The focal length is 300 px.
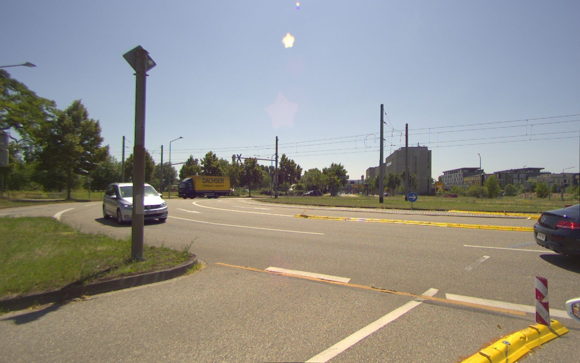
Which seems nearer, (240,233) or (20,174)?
(240,233)

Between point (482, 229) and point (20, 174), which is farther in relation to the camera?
point (20, 174)

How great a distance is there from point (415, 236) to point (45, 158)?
3847 centimetres

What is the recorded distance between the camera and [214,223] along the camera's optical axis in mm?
11476

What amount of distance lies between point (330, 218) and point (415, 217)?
4012mm

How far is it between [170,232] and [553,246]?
954cm

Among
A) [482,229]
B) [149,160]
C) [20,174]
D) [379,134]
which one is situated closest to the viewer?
[482,229]

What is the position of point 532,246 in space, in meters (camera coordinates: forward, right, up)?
(5.74, 4.63, -1.15)

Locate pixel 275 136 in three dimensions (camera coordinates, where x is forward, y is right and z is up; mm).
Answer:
(43322, -2428, 6642)

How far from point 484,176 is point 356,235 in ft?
267

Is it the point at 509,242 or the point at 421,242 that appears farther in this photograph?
the point at 421,242

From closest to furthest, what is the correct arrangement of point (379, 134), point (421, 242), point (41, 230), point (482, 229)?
point (421, 242), point (41, 230), point (482, 229), point (379, 134)

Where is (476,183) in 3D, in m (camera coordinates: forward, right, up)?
(76.88, 47.67, 0.16)

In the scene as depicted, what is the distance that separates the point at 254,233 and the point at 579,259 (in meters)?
7.40

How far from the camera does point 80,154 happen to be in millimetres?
35764

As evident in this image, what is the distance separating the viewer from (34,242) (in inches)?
254

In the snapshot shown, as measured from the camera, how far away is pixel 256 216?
45.6ft

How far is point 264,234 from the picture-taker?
903 cm

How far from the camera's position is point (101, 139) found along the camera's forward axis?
126 ft

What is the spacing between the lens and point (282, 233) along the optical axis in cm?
895

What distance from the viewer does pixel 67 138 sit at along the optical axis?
32022 mm

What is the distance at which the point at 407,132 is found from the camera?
1258 inches

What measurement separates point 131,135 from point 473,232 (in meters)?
9.69
